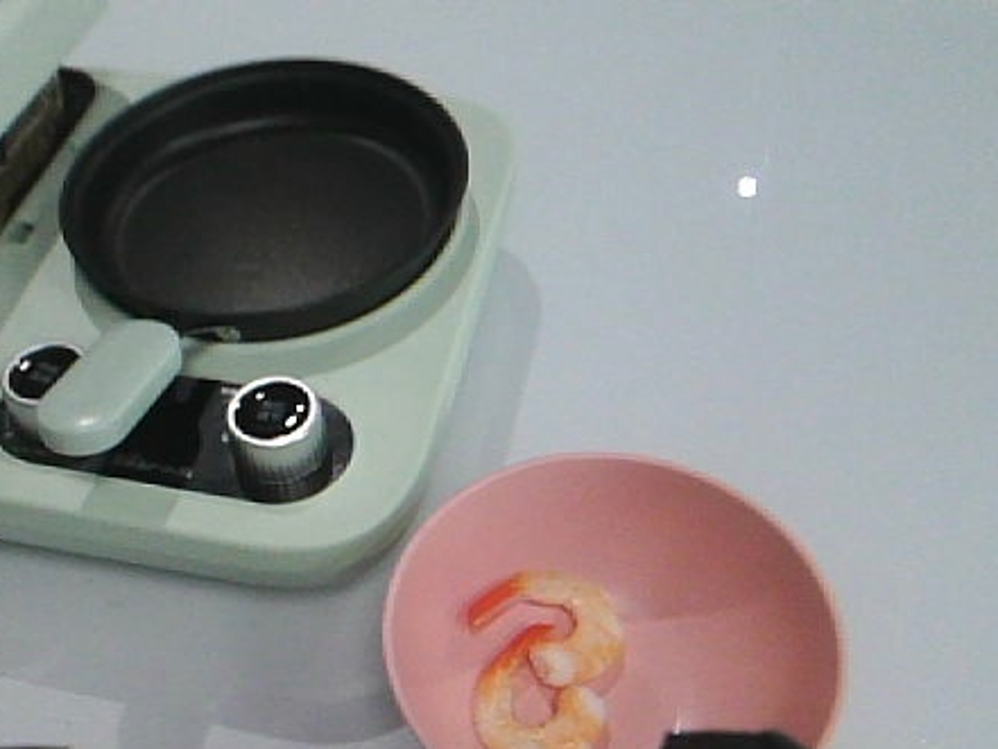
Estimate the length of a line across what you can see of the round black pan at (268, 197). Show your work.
True size ≈ 16.0 cm
Edge pixels: (62, 199), (460, 199)
Apparent size = 460 − 62 = 398 px
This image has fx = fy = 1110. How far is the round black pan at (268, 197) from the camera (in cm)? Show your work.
Distance from the camera = focal length × true size ÷ apparent size = 1110 × 16.0 ÷ 398 = 44.6 cm
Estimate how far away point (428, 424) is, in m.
0.384
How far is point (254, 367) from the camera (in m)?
0.407
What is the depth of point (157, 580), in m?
0.428
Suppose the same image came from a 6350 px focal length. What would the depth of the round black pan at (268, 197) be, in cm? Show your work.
Distance from the camera = focal length × true size ÷ apparent size = 6350 × 16.0 ÷ 398 = 255.3 cm
